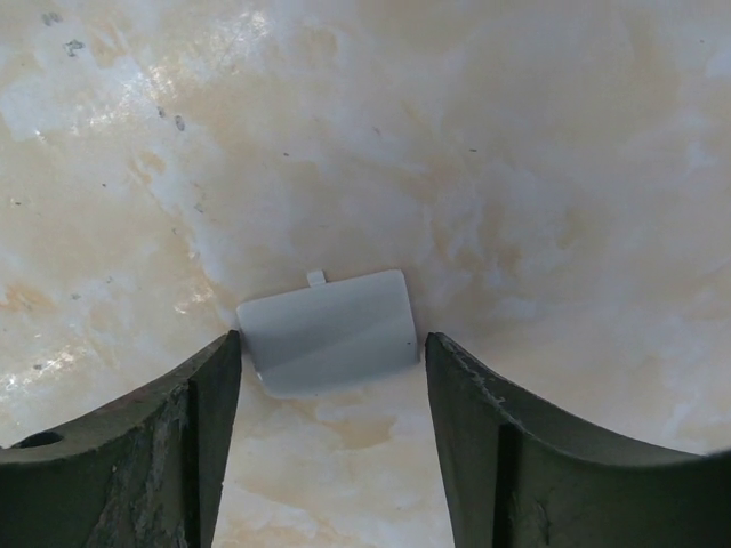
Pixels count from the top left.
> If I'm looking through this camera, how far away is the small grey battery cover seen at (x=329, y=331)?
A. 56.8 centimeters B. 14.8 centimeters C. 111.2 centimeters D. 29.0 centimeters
B
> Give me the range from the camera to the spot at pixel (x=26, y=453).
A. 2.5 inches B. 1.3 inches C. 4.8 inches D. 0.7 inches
A
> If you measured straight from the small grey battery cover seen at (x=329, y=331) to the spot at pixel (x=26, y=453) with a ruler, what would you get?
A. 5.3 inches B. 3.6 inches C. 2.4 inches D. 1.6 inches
B
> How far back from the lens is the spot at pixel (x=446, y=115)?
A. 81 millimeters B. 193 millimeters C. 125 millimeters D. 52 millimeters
C
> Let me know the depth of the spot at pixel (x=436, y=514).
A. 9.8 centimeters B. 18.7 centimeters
B
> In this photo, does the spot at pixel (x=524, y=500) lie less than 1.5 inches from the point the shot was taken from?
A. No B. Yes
A
